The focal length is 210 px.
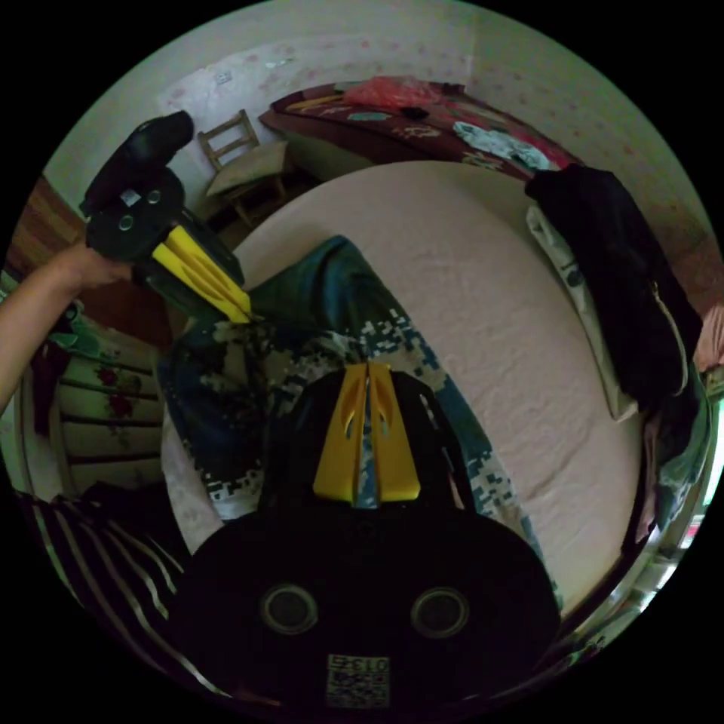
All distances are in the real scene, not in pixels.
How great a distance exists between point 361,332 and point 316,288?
0.077m

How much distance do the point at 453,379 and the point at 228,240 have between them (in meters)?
1.919

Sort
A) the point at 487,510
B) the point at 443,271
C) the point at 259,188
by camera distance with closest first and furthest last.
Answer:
1. the point at 487,510
2. the point at 443,271
3. the point at 259,188

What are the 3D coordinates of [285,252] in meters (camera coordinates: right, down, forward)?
(-0.115, -0.167, 0.270)

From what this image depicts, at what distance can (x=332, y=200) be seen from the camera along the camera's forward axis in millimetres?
292

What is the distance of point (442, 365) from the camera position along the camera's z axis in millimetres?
226

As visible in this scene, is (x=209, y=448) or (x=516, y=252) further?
(x=516, y=252)

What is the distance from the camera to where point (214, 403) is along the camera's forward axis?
0.209 meters

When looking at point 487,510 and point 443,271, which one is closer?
point 487,510

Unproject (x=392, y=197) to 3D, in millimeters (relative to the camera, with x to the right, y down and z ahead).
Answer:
(49, -287, 288)

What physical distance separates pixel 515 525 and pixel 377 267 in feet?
1.221

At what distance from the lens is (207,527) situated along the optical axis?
0.195 m

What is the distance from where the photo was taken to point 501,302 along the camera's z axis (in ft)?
0.784

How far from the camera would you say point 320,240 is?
272 millimetres

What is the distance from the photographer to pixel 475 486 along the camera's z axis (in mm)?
192

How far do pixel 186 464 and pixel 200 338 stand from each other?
17.4 centimetres

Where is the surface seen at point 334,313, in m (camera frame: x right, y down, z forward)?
(-0.033, -0.061, 0.233)

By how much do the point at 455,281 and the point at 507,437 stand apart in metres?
0.203

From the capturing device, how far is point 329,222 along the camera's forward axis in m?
0.279

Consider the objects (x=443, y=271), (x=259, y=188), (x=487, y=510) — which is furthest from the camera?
(x=259, y=188)

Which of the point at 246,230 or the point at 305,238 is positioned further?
the point at 246,230

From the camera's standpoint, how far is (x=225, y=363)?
0.753ft

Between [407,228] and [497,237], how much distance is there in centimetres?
15.1
